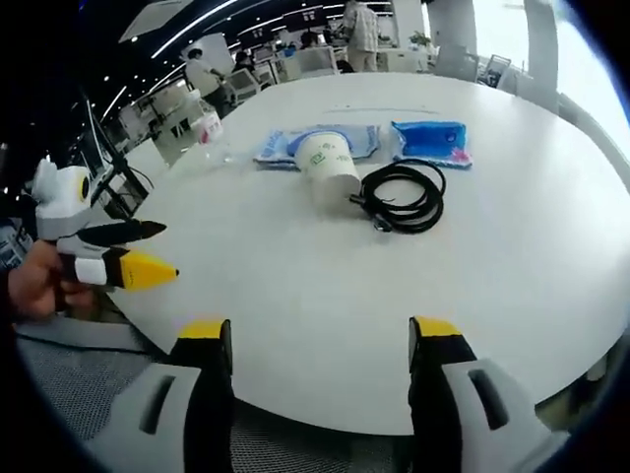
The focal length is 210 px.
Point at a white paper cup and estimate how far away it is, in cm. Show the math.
Location: (322, 157)
Edges: (310, 181), (352, 160)
Apparent span = √((352 - 310)² + (181 - 160)²) = 47 px
Physical span ≈ 5.1 cm
Depth = focal length · physical span / apparent span = 210 · 5.1 / 47 = 22.8 cm
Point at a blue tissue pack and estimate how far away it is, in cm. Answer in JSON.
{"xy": [434, 142], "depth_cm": 26.2}
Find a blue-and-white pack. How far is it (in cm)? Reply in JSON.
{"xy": [277, 155], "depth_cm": 33.0}
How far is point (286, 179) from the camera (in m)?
0.299
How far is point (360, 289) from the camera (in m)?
0.176
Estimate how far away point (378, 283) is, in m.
0.176
